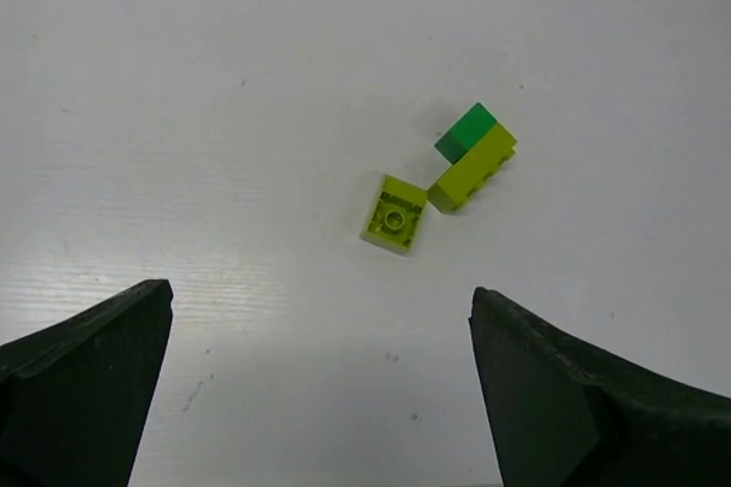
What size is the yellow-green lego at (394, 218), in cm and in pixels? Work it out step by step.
True span ≈ 4.5 cm
Endpoints: (384, 248), (407, 182)
Span in the image = sqrt((407 - 384)^2 + (248 - 182)^2) = 70 px
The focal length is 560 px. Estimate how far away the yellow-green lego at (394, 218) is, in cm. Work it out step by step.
Depth = focal length * true span / span in the image = 560 * 4.5 / 70 = 36.0 cm
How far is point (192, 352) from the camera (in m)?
0.35
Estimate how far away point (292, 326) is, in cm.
35.9
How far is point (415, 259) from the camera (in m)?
0.38
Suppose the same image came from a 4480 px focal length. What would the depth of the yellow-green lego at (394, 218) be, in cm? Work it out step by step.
Depth = focal length * true span / span in the image = 4480 * 4.5 / 70 = 288.0 cm
